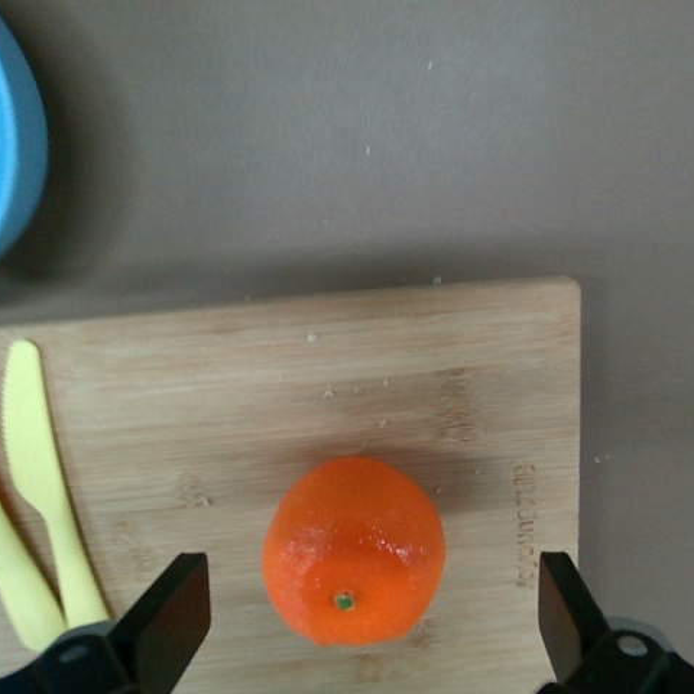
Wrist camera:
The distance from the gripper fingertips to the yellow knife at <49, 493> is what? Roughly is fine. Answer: 17 centimetres
